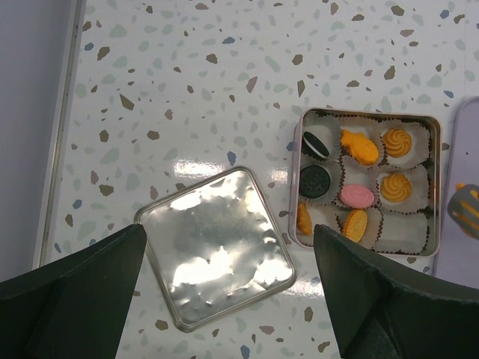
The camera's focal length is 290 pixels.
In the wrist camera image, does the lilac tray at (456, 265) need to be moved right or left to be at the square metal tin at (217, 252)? left
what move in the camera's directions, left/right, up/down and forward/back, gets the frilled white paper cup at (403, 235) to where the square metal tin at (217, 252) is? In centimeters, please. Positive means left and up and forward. [25.8, -2.6, 1.5]
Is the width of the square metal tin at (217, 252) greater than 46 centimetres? No
